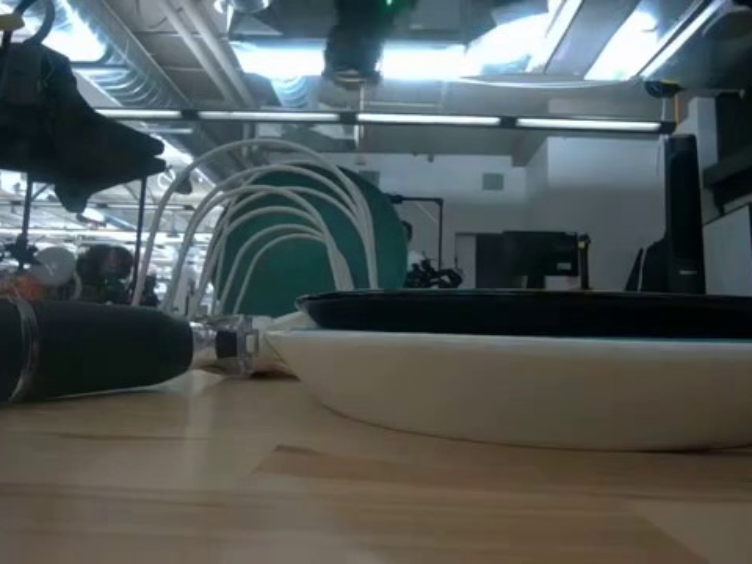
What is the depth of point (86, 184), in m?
0.455
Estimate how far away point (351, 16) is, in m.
0.536
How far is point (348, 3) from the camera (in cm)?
52.4
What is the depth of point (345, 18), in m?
0.591
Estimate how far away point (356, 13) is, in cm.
54.4
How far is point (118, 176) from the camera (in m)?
0.462
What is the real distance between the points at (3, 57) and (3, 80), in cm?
1.8
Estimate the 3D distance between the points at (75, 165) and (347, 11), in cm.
33.6
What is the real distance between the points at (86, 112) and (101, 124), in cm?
1.3
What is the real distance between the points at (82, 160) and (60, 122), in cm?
3.4
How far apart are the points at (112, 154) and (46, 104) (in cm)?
5.5
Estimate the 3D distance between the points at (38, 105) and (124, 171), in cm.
9.2
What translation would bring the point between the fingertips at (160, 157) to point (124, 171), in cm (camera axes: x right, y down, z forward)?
-3.4, 1.2, 0.3
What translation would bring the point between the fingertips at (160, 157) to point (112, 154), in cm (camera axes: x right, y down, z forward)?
-2.3, 0.7, -4.0
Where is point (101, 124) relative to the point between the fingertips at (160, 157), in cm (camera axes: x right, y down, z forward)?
-3.3, -1.8, -3.8
